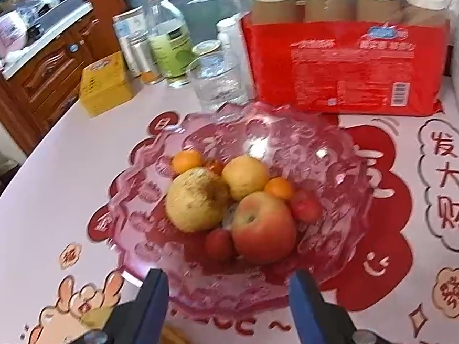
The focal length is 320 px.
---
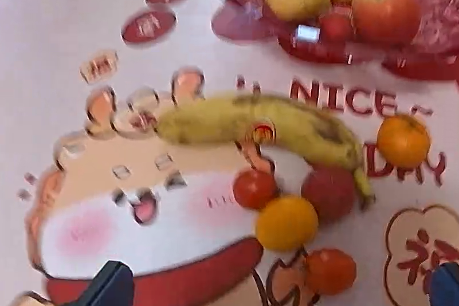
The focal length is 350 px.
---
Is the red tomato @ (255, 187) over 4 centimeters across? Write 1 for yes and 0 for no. 0
